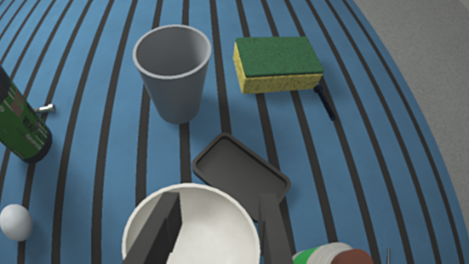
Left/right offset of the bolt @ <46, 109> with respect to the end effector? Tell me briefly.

About 9.5 in to the left, I think.

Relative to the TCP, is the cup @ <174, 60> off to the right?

no

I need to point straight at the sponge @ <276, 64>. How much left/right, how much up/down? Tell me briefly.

Just 2.2 in to the right and 3.2 in up.

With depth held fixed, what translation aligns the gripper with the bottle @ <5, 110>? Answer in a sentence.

Move 8.3 in to the left and 1.9 in up to align with the bottle @ <5, 110>.

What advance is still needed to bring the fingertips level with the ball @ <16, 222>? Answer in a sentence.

That'd be 1.2 in.

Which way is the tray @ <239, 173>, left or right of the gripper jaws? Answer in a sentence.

That's right.

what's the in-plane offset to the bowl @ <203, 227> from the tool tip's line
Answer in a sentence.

Shift it 1.0 in to the left and 2.9 in down.

